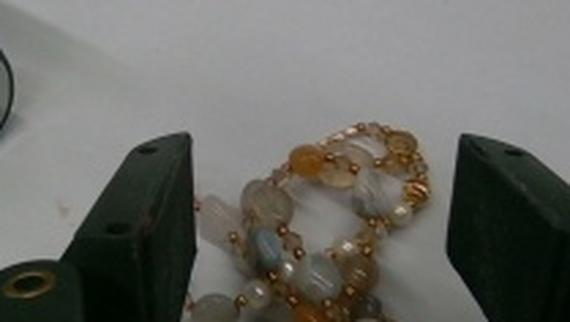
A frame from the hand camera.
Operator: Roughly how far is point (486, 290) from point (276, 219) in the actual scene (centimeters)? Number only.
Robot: 5.0
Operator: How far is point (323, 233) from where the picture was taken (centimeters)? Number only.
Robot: 12.7
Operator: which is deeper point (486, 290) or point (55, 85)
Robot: point (55, 85)
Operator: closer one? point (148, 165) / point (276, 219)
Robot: point (148, 165)
